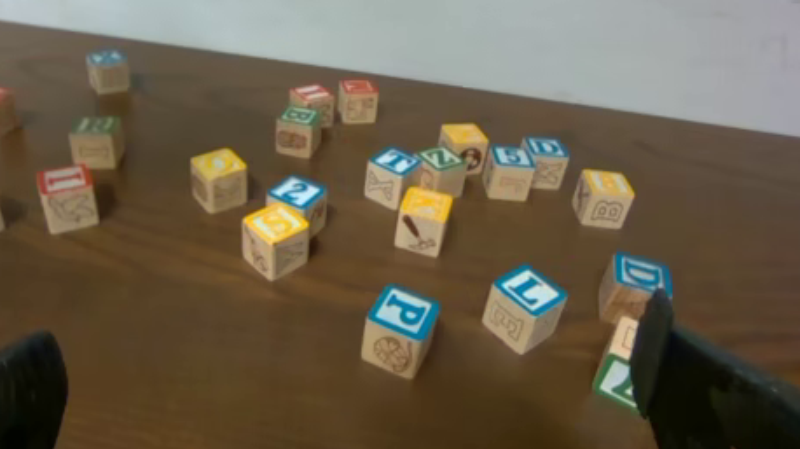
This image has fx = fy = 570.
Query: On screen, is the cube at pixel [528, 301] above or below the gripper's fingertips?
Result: above
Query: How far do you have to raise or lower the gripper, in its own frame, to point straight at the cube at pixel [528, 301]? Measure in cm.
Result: down by 11.5 cm
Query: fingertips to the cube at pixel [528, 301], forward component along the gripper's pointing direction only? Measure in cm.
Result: 17.5 cm
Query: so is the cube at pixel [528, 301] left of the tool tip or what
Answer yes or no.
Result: no
